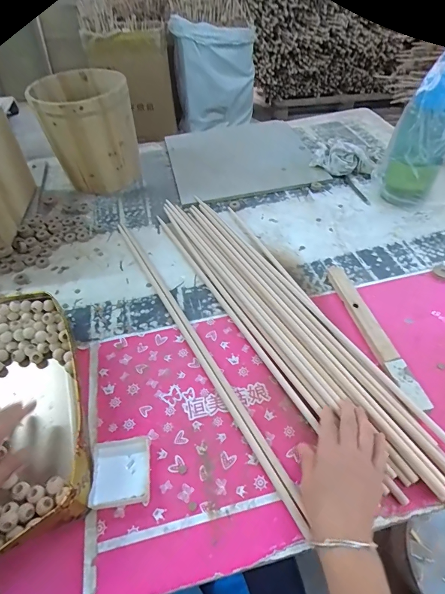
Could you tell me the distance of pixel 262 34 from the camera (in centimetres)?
193.3

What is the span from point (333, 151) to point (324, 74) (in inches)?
69.71

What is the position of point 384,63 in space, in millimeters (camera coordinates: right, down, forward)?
(1036, -1494, 2182)

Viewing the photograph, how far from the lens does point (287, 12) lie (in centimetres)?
190.7

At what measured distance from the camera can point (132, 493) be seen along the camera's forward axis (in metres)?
0.43

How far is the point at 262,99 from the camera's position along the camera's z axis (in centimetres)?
247.5

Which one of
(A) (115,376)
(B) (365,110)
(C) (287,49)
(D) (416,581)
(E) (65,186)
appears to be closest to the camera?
(A) (115,376)

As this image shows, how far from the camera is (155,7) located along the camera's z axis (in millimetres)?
1918

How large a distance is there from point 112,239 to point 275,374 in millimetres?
471

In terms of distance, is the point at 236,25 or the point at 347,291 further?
the point at 236,25

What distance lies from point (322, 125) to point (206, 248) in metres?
0.65

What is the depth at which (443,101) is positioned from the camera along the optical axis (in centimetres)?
58.6

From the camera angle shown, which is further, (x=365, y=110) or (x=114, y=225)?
(x=365, y=110)

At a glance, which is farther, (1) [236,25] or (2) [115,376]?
(1) [236,25]

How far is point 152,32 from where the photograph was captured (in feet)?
5.49

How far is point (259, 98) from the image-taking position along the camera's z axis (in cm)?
248.8

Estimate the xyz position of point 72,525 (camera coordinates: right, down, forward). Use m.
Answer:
(-0.178, 0.270, 0.403)

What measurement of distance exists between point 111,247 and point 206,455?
48.1 cm

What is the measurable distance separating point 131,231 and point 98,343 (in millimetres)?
296

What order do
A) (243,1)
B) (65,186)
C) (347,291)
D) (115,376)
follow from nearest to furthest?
(115,376) < (347,291) < (65,186) < (243,1)

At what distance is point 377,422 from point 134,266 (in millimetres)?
517

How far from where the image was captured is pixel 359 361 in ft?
1.72

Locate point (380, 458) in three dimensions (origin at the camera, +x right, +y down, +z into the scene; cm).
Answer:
(18.6, 19.0, 40.3)
